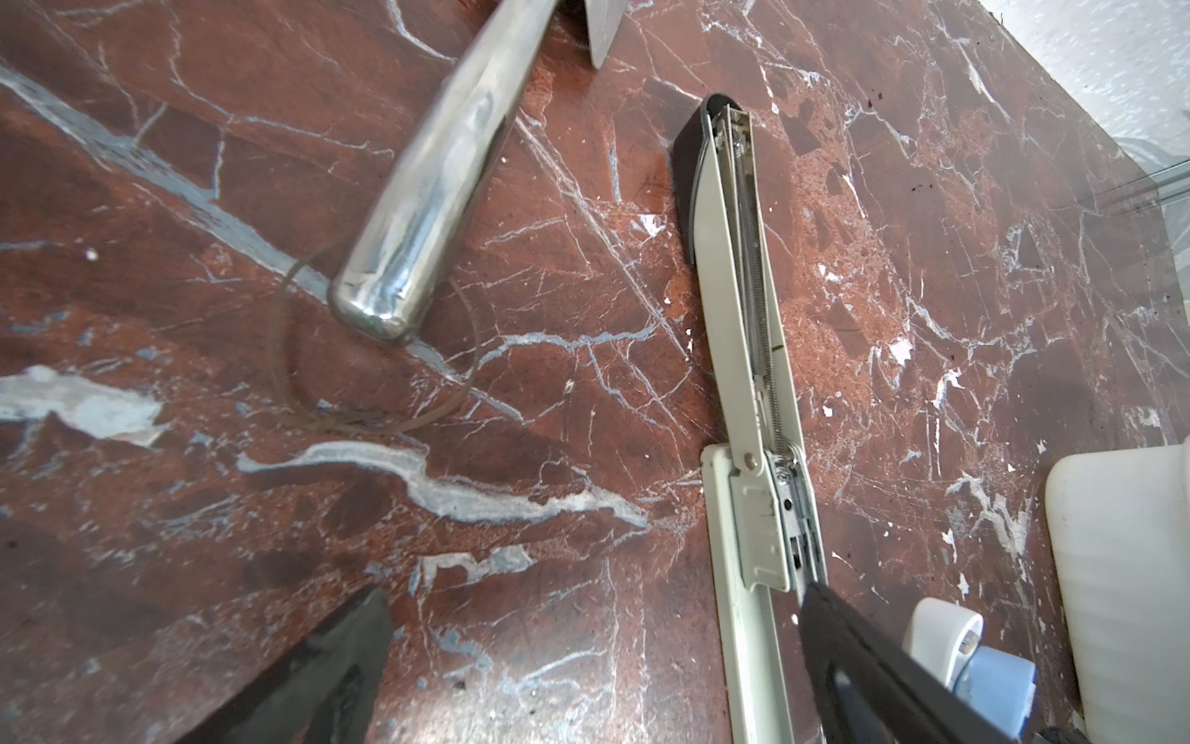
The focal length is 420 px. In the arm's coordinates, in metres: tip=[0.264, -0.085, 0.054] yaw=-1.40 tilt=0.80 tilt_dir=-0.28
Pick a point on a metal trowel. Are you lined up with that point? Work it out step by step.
Metal trowel: at (437, 193)
Where the gripper would land if it went straight down: (528, 571)
Gap right in the picture ~ -0.039 m
Gap up in the picture ~ 0.099 m
Picture right, in the arm's axes = (cos(yaw), sin(yaw)) = (cos(-1.40), sin(-1.40)) = (0.170, -0.985)
Picture up, in the arm's axes = (-sin(yaw), cos(yaw)) = (0.985, 0.170)
Move = gap right * picture right + gap up * picture up = -0.039 * (0.170, -0.985) + 0.099 * (0.985, 0.170) = (0.091, 0.055) m
Target = tip + move = (0.264, -0.085) + (0.091, 0.055) = (0.355, -0.030) m
Length of the move = sqrt(0.091**2 + 0.055**2) = 0.106 m
Lined up (within 0.02 m)? 0.106 >= 0.02, so no
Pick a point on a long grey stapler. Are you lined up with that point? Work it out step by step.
Long grey stapler: at (747, 360)
Where the gripper would land if it went straight down: (528, 571)
Gap right in the picture ~ 0.074 m
Gap up in the picture ~ 0.067 m
Picture right, in the arm's axes = (cos(yaw), sin(yaw)) = (cos(-1.40), sin(-1.40)) = (0.170, -0.985)
Picture up, in the arm's axes = (-sin(yaw), cos(yaw)) = (0.985, 0.170)
Move = gap right * picture right + gap up * picture up = 0.074 * (0.170, -0.985) + 0.067 * (0.985, 0.170) = (0.079, -0.061) m
Target = tip + move = (0.264, -0.085) + (0.079, -0.061) = (0.343, -0.146) m
Length of the move = sqrt(0.079**2 + (-0.061)**2) = 0.100 m
Lined up (within 0.02 m)? 0.100 >= 0.02, so no
